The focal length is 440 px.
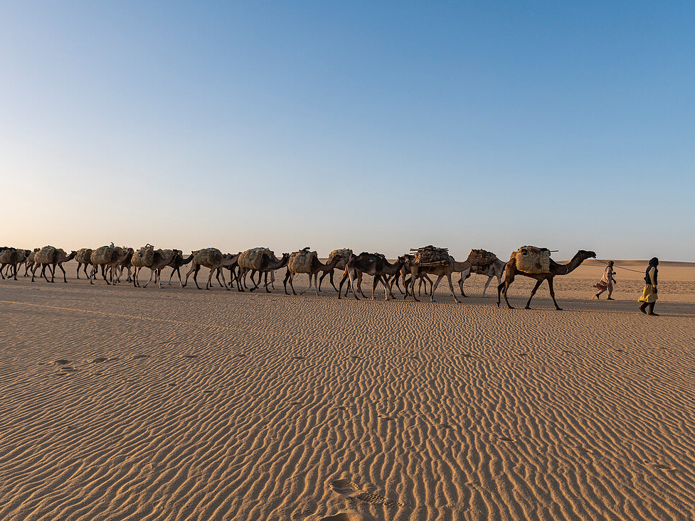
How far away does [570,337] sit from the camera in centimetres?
1112

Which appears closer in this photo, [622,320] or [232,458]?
[232,458]

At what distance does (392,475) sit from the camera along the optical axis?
3987 millimetres

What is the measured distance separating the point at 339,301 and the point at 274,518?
16.5 metres

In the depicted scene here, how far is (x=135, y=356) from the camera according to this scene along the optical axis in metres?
8.51

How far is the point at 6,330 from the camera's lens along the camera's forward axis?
1112 centimetres

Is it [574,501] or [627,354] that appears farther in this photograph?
[627,354]

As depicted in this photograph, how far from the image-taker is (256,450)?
4.45 meters

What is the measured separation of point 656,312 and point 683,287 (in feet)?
66.0

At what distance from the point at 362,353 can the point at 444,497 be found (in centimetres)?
548

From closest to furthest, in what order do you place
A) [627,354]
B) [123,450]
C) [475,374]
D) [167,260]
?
[123,450]
[475,374]
[627,354]
[167,260]

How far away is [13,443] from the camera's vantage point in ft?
14.6

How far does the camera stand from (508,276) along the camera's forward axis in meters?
17.1

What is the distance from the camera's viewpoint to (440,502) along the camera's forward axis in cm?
359

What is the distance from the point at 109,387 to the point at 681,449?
7221mm

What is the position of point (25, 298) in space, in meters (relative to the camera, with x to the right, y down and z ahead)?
(-13.97, 1.65, 18.88)

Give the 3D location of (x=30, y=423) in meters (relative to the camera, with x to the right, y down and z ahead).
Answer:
(-3.65, 1.88, 5.00)

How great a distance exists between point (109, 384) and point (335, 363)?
12.3ft

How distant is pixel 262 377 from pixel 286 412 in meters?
1.73

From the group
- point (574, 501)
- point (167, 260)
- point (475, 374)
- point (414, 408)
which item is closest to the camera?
point (574, 501)

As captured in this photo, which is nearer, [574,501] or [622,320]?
[574,501]

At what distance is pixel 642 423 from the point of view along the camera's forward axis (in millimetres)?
5379

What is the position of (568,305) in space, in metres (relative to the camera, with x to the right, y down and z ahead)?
(9.60, 1.99, 19.40)
